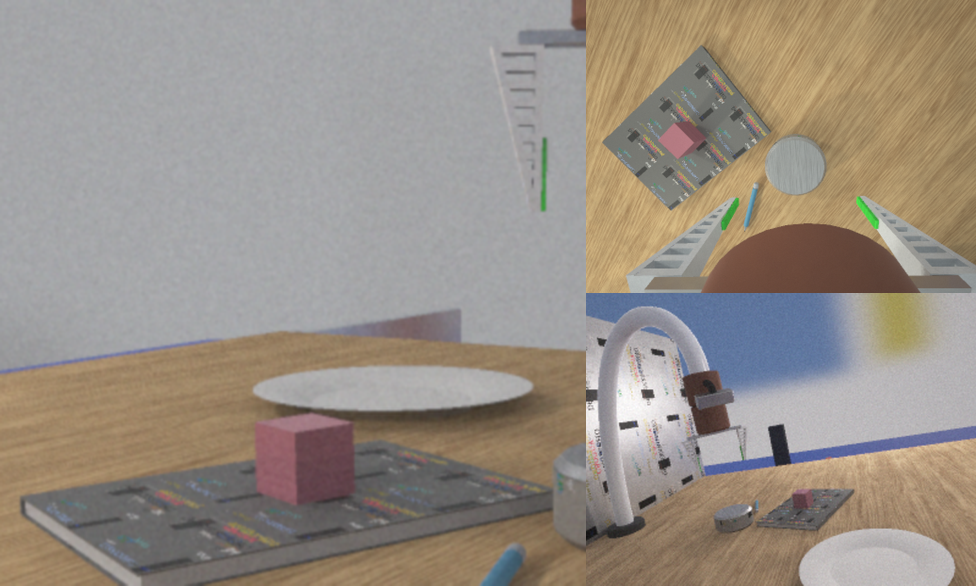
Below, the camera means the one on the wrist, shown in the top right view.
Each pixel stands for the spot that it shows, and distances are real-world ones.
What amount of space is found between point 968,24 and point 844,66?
159 millimetres

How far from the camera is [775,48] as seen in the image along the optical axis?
24.4cm

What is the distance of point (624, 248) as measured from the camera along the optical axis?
333mm

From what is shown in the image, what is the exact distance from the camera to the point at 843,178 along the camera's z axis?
272 millimetres

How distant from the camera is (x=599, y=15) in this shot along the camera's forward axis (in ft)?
0.838

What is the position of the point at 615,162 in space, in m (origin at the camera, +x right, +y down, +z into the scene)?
(-0.263, 0.027, 0.299)

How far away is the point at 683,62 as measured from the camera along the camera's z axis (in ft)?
0.819

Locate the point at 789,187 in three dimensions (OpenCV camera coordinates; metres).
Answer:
(0.014, 0.059, 0.245)

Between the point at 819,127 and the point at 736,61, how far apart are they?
0.485 feet

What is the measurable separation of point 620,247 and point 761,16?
452mm

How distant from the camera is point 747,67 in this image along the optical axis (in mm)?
252

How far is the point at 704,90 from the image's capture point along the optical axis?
254mm

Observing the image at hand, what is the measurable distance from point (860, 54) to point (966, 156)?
216 mm

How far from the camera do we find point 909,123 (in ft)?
0.812

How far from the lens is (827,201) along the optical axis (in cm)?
28.2

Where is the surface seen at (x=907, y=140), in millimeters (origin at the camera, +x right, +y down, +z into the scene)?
(187, -7, 252)
